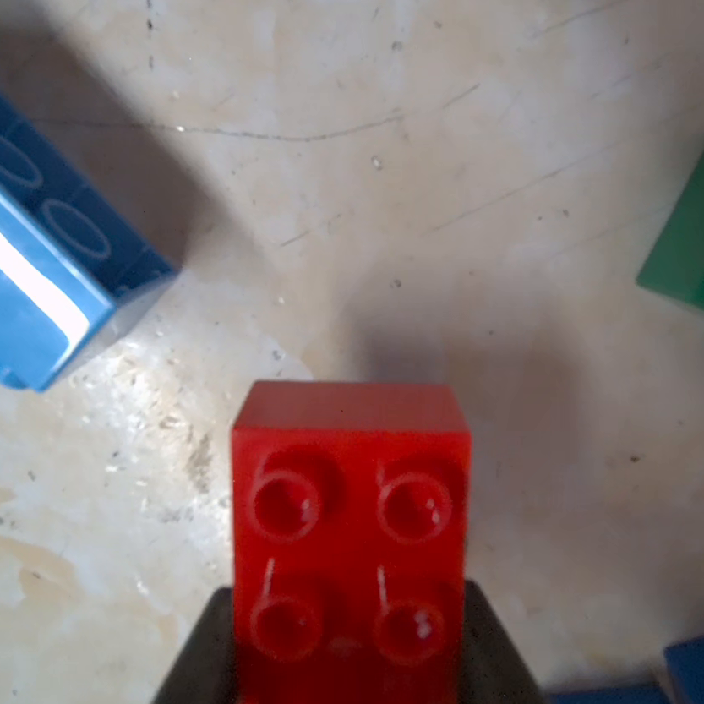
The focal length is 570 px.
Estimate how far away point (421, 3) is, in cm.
10.7
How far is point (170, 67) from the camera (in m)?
0.110
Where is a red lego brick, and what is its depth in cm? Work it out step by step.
Location: (347, 455)
Edge pixels: (234, 602), (462, 602)
Span in pixels = 462 - 234 = 228 px
Physical span ≈ 3.1 cm
Distance = focal length * physical span / span in pixels = 570 * 3.1 / 228 = 7.8 cm
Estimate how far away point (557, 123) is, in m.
0.111
